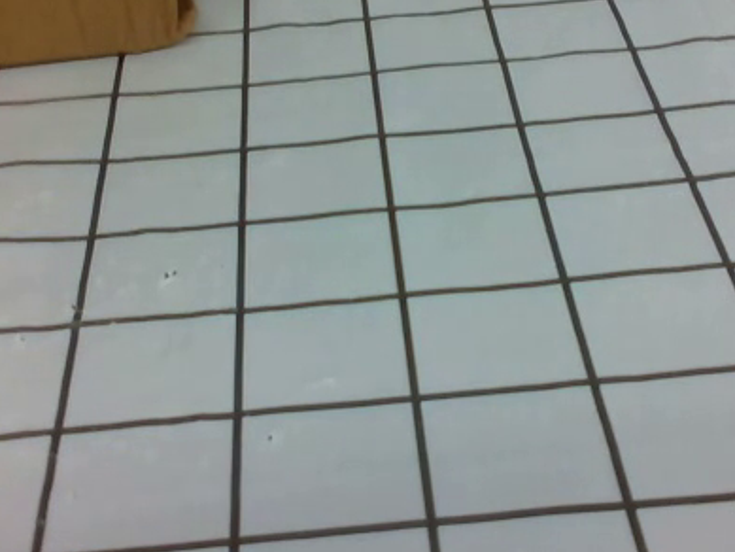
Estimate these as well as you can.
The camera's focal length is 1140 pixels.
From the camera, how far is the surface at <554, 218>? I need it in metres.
Close to 0.381 metres.
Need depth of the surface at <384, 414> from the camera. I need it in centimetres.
Roughly 32.1 centimetres from the viewpoint.
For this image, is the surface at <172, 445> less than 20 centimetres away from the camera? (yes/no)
No.
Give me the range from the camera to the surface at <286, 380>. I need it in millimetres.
About 331 millimetres from the camera.
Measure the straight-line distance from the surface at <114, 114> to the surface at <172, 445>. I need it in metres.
That's roughly 0.164 metres.
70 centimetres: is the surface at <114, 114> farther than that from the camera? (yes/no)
No.
